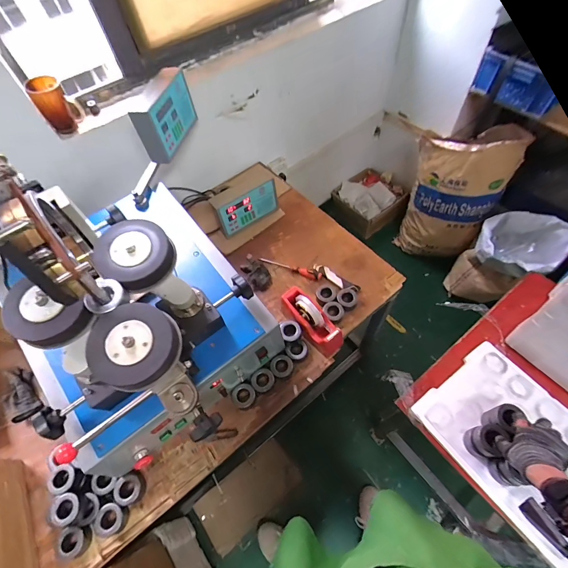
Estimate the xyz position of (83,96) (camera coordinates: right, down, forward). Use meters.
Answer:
(-0.553, -0.516, 0.881)

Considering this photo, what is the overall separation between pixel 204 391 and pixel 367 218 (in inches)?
50.67

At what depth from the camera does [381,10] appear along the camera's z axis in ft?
4.218

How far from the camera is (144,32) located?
35.62 inches

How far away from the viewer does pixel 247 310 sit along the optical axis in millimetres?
770

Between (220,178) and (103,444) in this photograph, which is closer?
(103,444)

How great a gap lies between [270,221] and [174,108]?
0.451 meters

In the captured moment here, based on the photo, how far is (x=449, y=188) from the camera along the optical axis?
137.0 centimetres

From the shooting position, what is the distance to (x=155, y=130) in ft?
2.682

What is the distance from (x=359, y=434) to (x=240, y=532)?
57.6 centimetres

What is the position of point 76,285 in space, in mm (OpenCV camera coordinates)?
(-334, 2, 515)

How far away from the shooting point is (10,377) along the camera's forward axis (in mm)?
871

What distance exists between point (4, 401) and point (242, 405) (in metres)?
0.631

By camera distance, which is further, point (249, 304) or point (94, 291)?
point (249, 304)

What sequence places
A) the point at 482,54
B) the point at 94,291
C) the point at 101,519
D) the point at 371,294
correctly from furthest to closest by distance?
the point at 482,54 → the point at 371,294 → the point at 101,519 → the point at 94,291

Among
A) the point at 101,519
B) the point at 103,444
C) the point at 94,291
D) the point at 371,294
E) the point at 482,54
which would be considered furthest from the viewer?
the point at 482,54

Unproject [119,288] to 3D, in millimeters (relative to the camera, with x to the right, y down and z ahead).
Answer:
(-281, 8, 546)

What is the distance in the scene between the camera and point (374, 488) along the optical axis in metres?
1.219

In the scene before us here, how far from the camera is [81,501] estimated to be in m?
0.719

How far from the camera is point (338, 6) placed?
1.137 metres

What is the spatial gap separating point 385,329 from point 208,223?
98.1 cm

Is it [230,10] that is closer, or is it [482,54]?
[230,10]

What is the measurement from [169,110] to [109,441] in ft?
2.655
